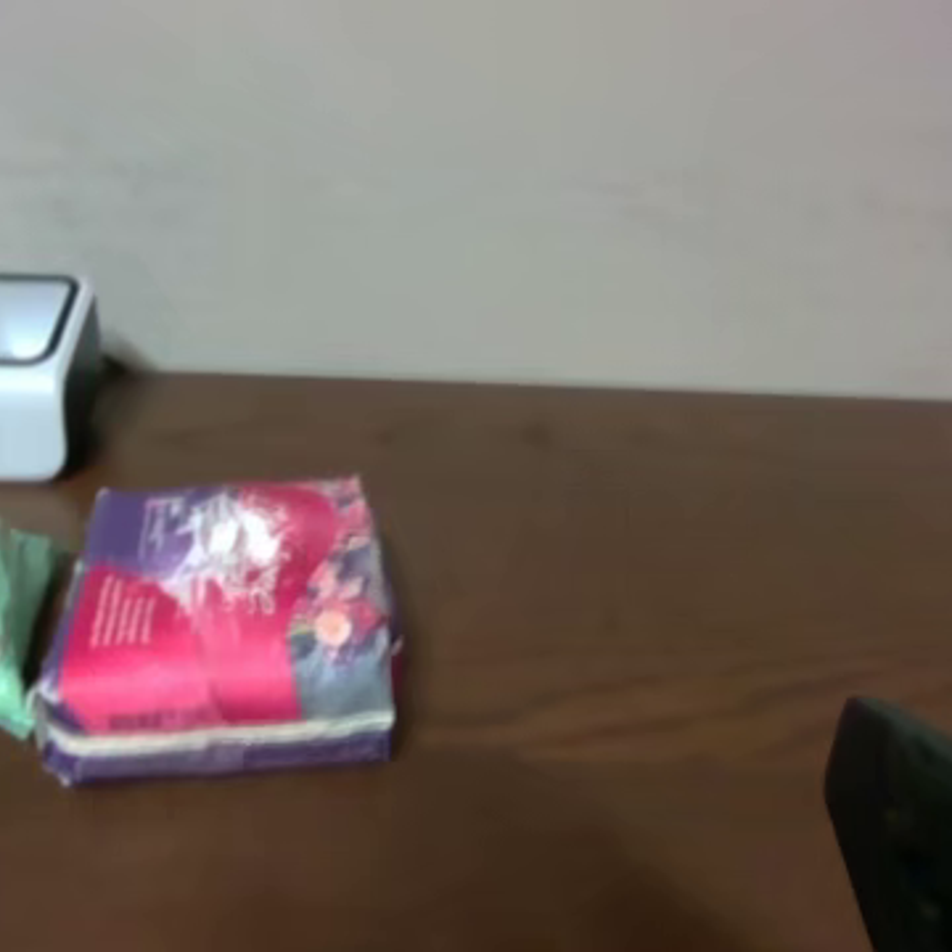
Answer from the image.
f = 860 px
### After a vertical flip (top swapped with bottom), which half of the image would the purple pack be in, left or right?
Left.

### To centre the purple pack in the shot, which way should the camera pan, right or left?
Left.

